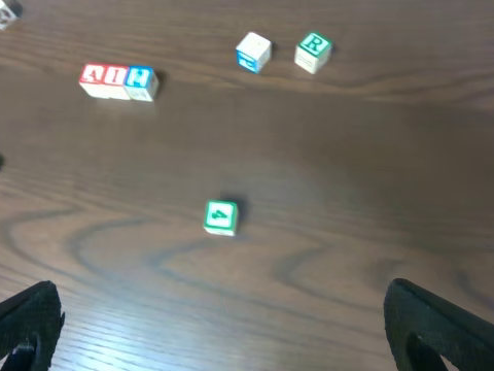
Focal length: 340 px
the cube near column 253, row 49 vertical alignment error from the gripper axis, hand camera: up: 5.1 centimeters
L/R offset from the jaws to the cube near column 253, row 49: right: 4.1 centimeters
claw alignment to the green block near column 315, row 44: right: 11.2 centimeters, then up: 5.7 centimeters
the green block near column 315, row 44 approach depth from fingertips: 34.8 centimeters
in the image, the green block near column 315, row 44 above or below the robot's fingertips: above
